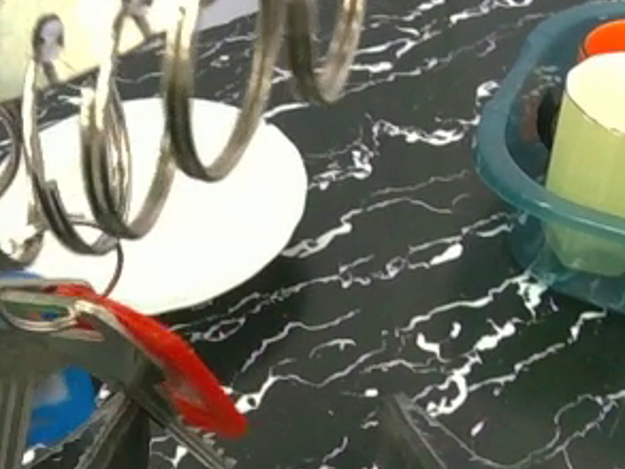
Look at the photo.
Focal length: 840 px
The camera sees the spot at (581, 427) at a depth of 43.7cm.
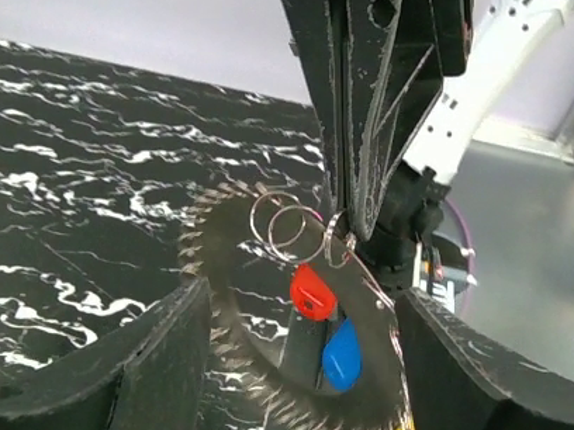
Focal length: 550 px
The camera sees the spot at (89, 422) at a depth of 7.1cm.
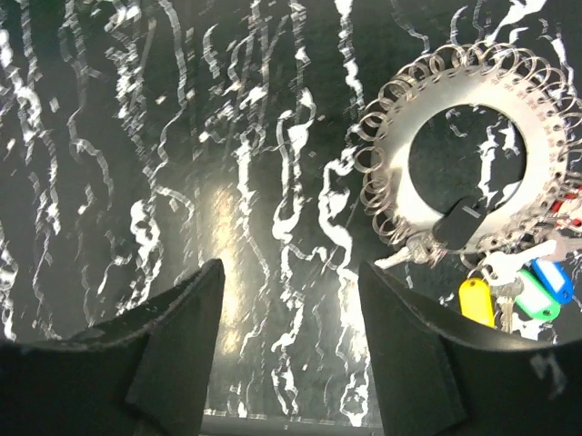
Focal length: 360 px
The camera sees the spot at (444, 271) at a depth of 28.4cm.
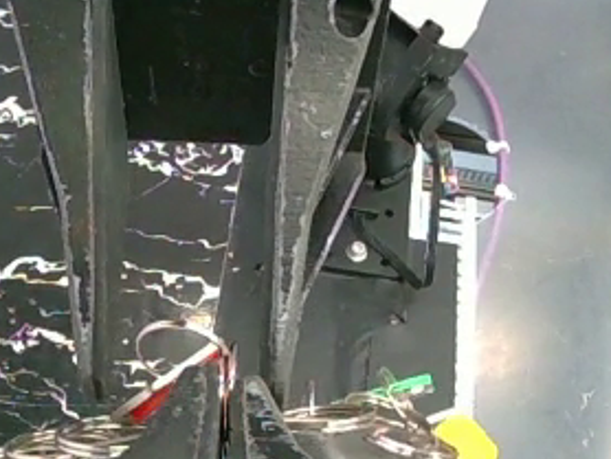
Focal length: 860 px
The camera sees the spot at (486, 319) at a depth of 58.5cm.
